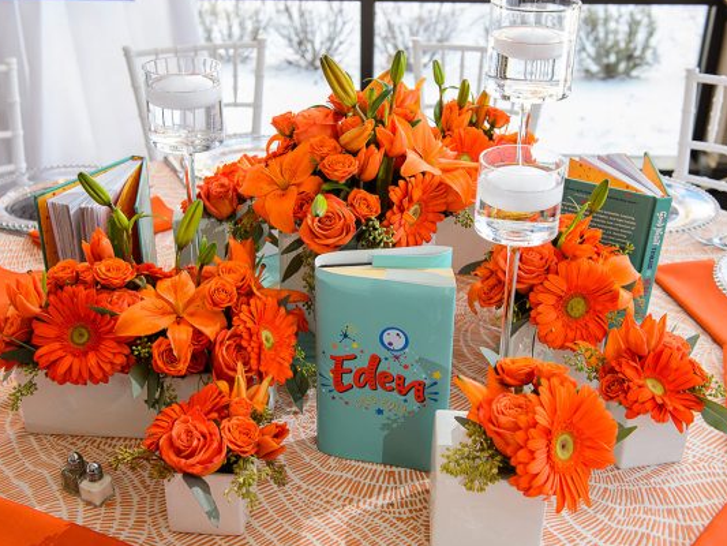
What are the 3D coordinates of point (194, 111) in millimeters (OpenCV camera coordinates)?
(-231, -220, 1190)

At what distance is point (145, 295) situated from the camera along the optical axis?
990 mm

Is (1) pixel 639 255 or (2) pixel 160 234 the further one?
(2) pixel 160 234

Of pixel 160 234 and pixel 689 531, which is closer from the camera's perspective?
pixel 689 531

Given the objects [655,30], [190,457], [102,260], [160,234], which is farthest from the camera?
[655,30]

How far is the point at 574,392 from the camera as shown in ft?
2.82

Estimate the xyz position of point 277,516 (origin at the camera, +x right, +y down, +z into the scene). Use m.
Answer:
(-0.10, 0.28, 1.00)

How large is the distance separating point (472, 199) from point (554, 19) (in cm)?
29

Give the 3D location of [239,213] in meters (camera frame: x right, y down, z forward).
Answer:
(-0.18, -0.08, 1.25)

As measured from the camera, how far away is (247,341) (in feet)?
3.21

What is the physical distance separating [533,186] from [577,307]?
7.6 inches

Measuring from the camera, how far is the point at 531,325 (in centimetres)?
111

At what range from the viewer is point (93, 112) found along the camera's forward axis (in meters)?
3.03

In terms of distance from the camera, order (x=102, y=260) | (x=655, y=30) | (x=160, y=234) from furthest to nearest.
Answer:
(x=655, y=30) → (x=160, y=234) → (x=102, y=260)

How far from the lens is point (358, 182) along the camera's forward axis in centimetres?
114

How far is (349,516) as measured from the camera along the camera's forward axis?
3.29 ft

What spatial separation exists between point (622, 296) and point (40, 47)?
2368mm

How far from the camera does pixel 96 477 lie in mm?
1004

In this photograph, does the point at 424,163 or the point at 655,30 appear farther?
the point at 655,30

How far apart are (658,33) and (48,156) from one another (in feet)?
8.28

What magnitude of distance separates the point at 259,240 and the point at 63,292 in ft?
1.00

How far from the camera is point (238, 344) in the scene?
3.23 feet

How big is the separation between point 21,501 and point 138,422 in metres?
0.16
